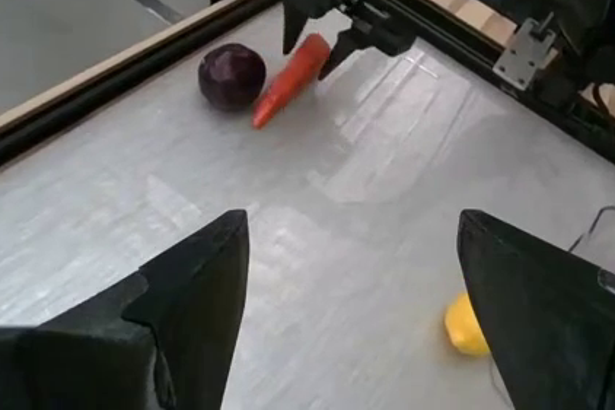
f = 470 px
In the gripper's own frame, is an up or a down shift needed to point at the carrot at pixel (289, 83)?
down
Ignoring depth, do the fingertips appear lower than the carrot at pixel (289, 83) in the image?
yes
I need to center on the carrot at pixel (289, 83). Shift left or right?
left
